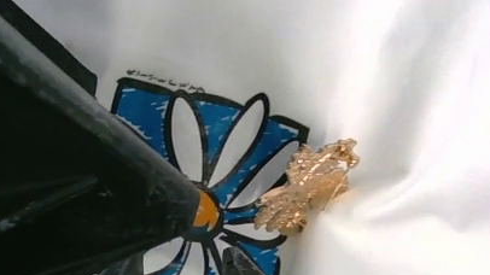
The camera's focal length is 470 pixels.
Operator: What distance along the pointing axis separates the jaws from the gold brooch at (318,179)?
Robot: 2.5 cm
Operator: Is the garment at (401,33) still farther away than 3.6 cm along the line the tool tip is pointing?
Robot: yes
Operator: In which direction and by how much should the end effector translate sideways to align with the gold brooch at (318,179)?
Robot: 4.6 cm to the right
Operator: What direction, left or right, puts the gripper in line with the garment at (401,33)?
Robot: right
